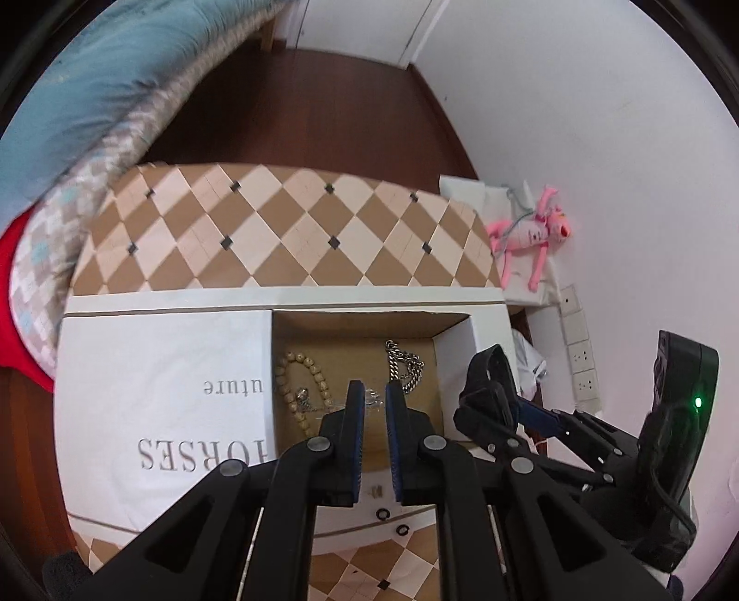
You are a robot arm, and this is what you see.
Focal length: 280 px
Where along the depth axis is the point at x=503, y=168, counting from the camera, in centimeters?
Answer: 94.4 centimeters
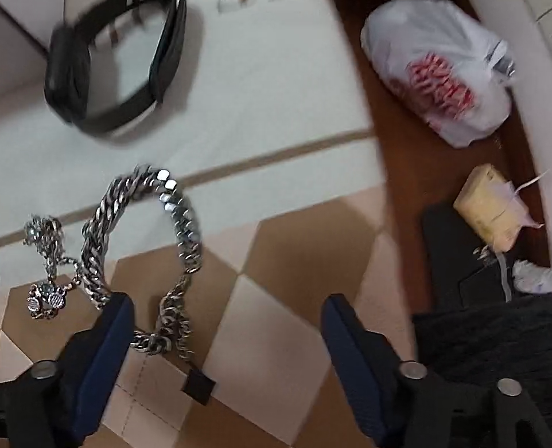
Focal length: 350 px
Where along the depth axis is the point at x=142, y=228, counting from the camera, in centimeters?
Answer: 13.7 centimeters
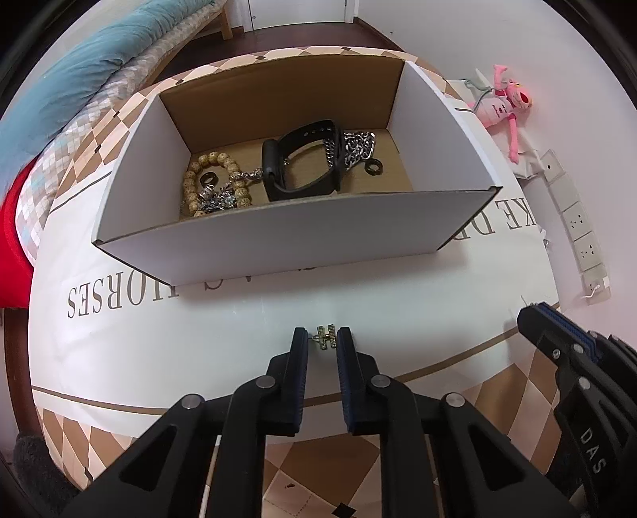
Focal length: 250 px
Where along the depth axis is the point at x=313, y=433, counting from the camera, in centimeters?
Answer: 11.5 centimeters
